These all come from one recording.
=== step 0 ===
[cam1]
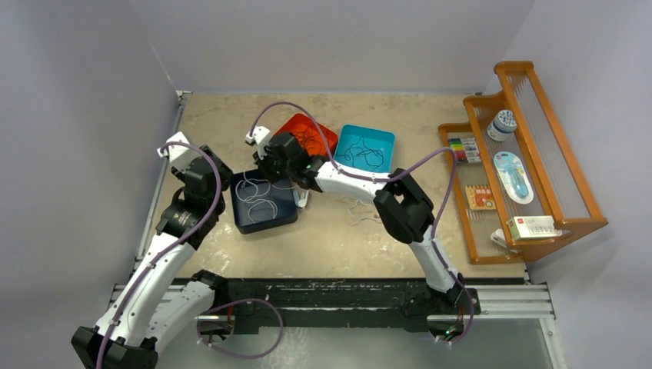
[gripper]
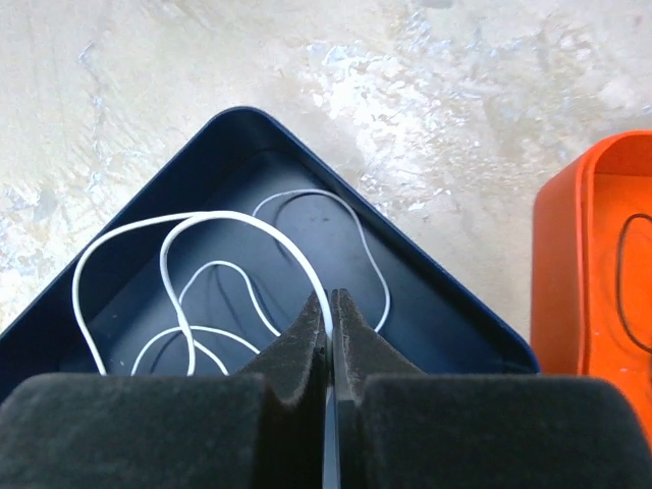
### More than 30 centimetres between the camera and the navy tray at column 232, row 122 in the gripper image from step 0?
no

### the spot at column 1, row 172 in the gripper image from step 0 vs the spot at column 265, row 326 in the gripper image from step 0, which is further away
the spot at column 1, row 172 in the gripper image from step 0

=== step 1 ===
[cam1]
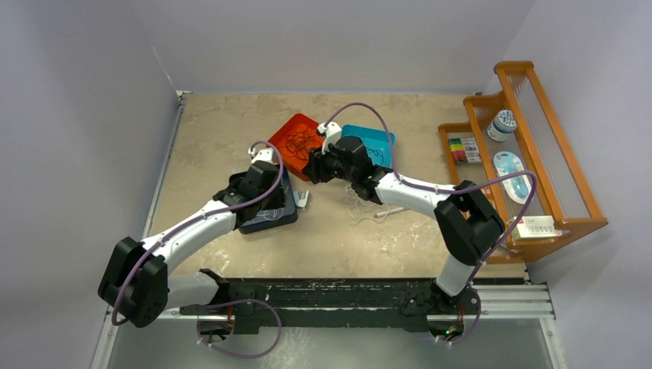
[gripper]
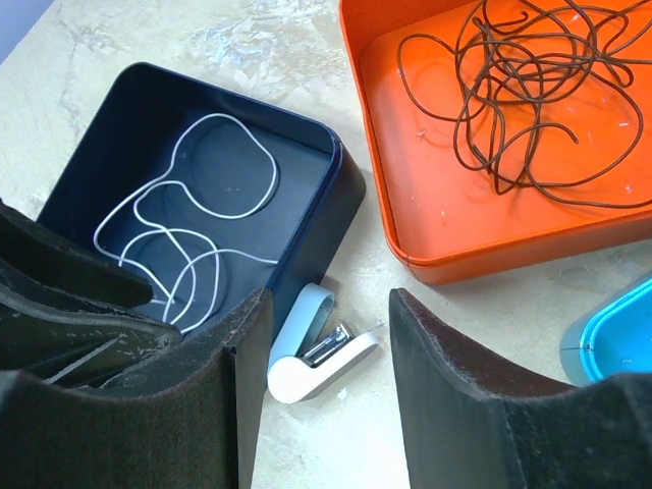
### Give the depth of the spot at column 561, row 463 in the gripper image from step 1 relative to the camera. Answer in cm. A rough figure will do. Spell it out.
four centimetres

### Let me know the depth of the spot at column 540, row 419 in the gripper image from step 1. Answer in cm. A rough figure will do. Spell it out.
four centimetres

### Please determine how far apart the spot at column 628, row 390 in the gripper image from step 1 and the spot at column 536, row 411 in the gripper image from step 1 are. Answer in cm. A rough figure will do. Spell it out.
one centimetre

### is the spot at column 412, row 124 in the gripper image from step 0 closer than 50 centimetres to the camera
yes

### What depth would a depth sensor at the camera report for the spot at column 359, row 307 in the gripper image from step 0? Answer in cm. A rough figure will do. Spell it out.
twenty-four centimetres

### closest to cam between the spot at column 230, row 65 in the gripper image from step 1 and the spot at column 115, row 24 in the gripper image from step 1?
the spot at column 230, row 65 in the gripper image from step 1

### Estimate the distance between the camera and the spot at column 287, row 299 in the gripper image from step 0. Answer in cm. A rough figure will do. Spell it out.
twenty-four centimetres

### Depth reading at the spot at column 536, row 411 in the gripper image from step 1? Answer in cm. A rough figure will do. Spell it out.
four centimetres

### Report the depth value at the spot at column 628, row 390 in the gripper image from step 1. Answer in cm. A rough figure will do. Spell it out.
three centimetres

